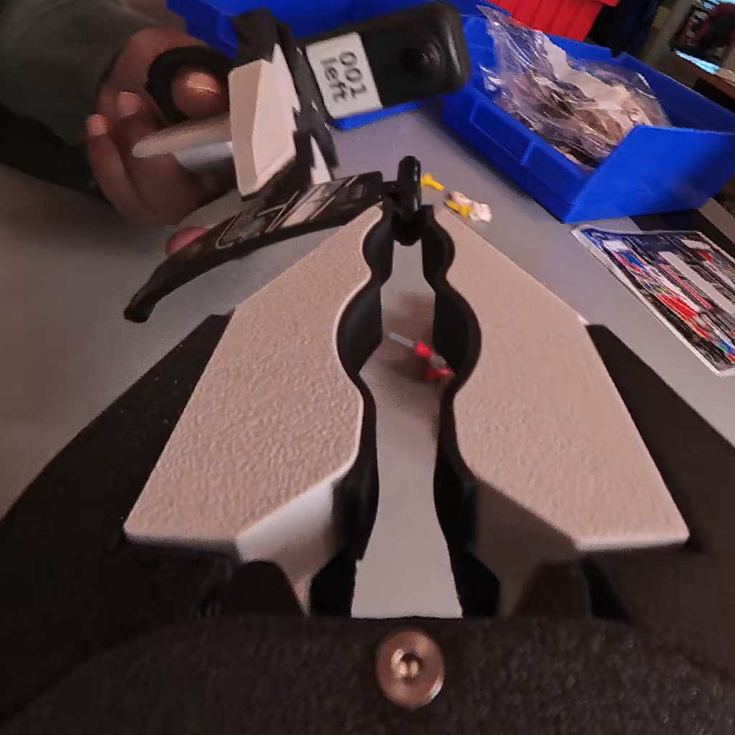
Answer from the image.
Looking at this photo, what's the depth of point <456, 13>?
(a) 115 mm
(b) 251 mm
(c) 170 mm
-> b
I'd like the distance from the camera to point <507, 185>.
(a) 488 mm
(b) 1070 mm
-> a
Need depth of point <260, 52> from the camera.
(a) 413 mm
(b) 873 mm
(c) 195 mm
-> c
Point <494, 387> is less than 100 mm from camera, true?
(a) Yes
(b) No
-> a
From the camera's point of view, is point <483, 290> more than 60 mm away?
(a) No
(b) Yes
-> b
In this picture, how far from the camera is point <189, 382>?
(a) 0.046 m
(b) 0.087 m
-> b
